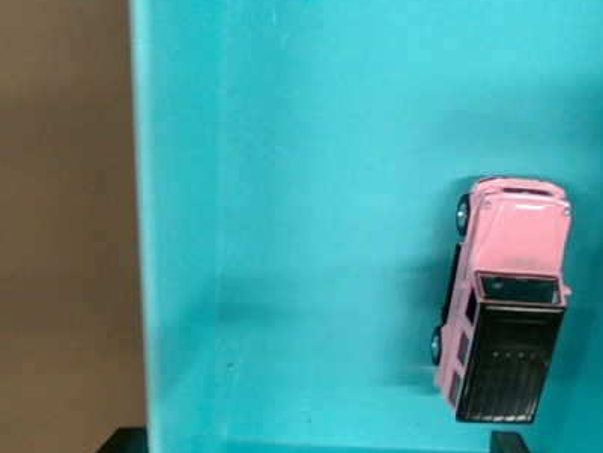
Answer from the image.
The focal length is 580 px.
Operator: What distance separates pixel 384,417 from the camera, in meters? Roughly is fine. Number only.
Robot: 0.34
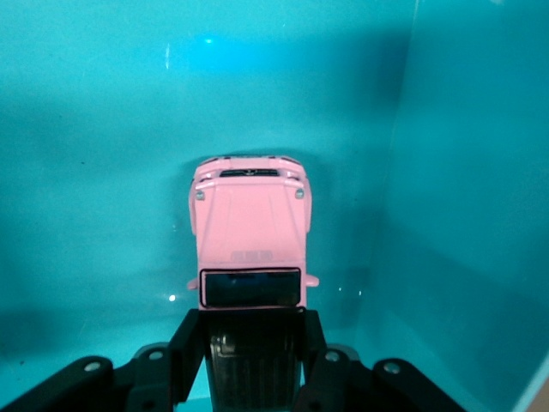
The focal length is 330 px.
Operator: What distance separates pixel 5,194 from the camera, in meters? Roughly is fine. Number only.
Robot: 0.15
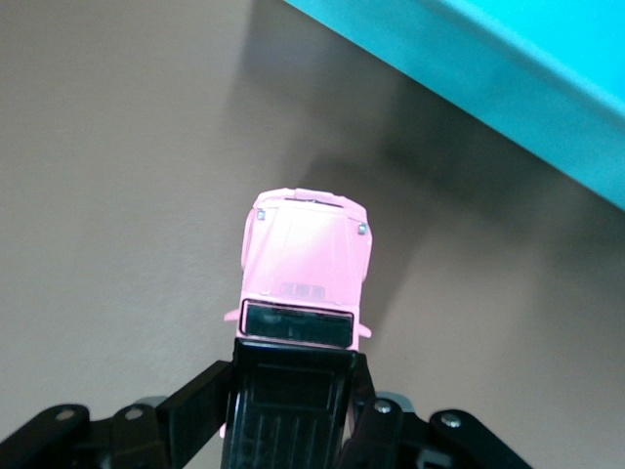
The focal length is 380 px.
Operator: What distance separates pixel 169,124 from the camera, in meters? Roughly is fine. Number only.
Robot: 0.20
